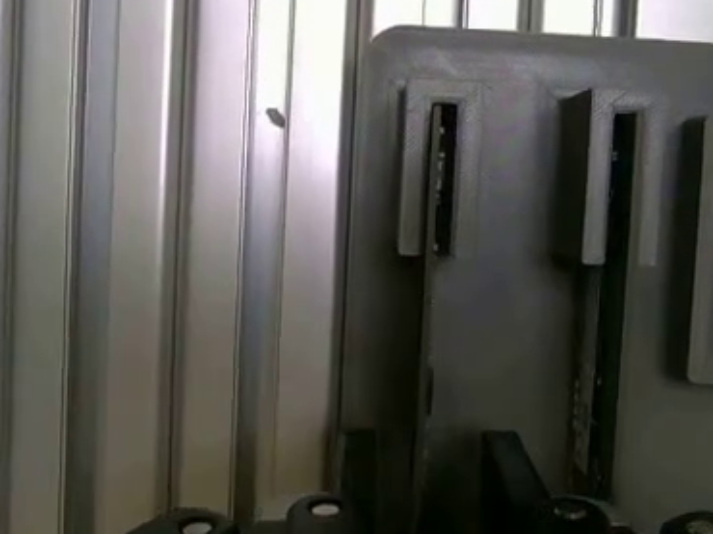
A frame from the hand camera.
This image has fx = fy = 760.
- the ram at (424, 332) distance from viewpoint: 0.15 m
- range to the point at (419, 276): 0.17 m
- the point at (87, 182)–the ram at (424, 332) distance: 0.09 m
- the point at (550, 135) z distance from camera: 0.17 m
- distance camera to the point at (87, 182): 0.18 m
- depth of the point at (663, 0): 0.17 m
- the point at (390, 103) ↔ the point at (128, 394) distance: 0.09 m
